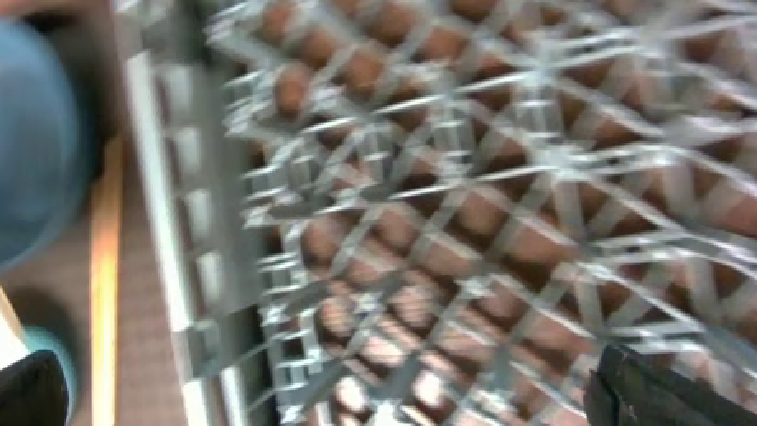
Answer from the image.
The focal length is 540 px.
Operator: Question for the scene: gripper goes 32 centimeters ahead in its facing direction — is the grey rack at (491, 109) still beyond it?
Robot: no
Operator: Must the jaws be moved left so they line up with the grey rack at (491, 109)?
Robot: no
